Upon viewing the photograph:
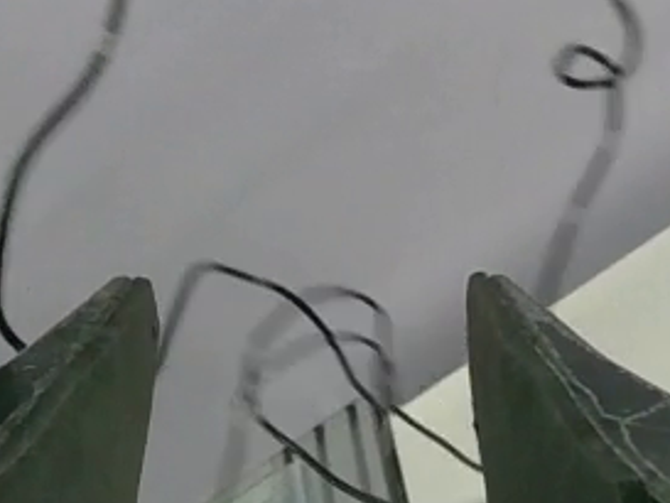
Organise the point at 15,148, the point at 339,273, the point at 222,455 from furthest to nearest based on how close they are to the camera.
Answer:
the point at 222,455, the point at 339,273, the point at 15,148

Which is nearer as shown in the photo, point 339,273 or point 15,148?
point 15,148

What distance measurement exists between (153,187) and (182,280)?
0.244 feet

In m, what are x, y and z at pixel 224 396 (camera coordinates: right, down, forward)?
(-0.082, 0.106, 0.793)

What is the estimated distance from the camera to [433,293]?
2.516 ft

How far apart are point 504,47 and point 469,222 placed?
12.7 centimetres

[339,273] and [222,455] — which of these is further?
[222,455]

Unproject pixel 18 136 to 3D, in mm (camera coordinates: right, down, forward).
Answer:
(-205, -75, 678)

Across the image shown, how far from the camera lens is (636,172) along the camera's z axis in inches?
28.94

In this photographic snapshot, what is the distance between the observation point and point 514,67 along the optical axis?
0.688 meters

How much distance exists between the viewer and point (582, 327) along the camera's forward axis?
2.263 ft

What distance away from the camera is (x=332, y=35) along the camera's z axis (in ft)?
2.185

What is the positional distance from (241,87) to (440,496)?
0.934 ft

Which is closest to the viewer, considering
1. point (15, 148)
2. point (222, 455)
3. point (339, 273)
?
point (15, 148)

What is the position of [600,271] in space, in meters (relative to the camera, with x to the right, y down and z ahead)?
(0.191, 0.013, 0.771)

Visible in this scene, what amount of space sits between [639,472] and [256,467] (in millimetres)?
756

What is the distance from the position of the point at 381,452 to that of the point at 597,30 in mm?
315

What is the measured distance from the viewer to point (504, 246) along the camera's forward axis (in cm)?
75.4

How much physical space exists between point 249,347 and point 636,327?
27.4 cm

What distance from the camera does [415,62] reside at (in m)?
0.680

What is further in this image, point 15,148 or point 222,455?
point 222,455

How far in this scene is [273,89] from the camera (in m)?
0.679

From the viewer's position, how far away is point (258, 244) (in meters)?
0.733
